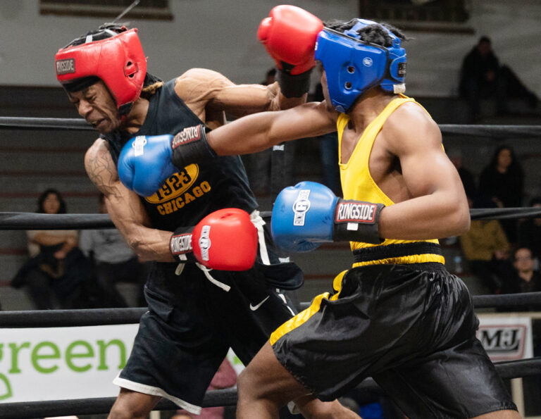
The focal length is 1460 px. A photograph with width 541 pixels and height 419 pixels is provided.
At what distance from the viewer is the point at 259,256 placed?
165 inches

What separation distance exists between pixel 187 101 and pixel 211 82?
10cm

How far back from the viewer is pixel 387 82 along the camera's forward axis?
3.45m

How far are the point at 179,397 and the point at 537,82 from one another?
11.5 metres

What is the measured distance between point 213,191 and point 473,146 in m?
8.68

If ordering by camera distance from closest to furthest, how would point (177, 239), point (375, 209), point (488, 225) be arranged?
point (375, 209) → point (177, 239) → point (488, 225)

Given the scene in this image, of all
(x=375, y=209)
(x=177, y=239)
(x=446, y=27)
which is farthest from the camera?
(x=446, y=27)

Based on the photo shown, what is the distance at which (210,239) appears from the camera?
370 cm

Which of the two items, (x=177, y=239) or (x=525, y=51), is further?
(x=525, y=51)

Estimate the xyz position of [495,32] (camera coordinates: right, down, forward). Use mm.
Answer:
(2356, -1851, 15258)

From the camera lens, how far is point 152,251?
4094 mm

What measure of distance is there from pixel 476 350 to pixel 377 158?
509 mm

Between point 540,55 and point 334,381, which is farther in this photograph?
point 540,55

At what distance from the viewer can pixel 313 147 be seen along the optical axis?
11.7m

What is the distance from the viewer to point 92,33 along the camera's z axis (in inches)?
159

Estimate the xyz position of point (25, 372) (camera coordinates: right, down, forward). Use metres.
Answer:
(-0.88, 0.59, 5.25)

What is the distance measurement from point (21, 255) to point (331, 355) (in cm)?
613

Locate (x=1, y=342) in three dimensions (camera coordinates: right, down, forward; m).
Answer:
(-0.96, 0.47, 5.18)

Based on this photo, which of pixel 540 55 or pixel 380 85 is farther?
pixel 540 55

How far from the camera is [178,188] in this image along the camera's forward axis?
13.4ft

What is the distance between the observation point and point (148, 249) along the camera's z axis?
4.11m

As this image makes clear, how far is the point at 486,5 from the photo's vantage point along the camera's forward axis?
1534 centimetres

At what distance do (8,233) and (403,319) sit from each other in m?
6.40
